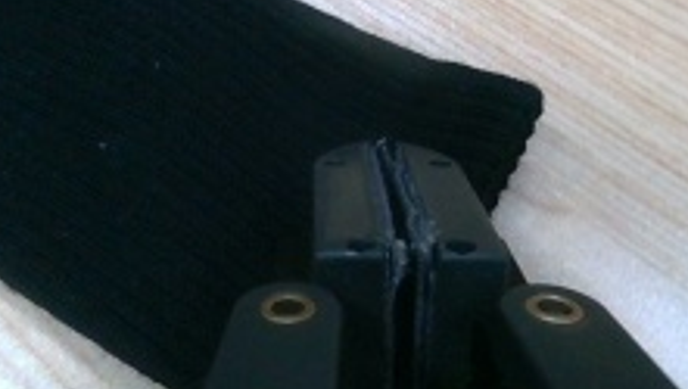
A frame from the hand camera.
Prompt: How far is it from the surface at (x=42, y=45) over to the surface at (x=241, y=51)? A rough figure will do. Don't use digits.
Response: Thirty-five millimetres.

Prompt: Roughly how far is the surface at (x=362, y=32) from the surface at (x=347, y=88) in the actual scene? A rough figure will do. Don't use digits.
Response: Twenty-four millimetres.

Prompt: How far away from the viewer does the surface at (x=655, y=262) sit? A rough figure will do. Don't use digits.
Response: One hundred nineteen millimetres.

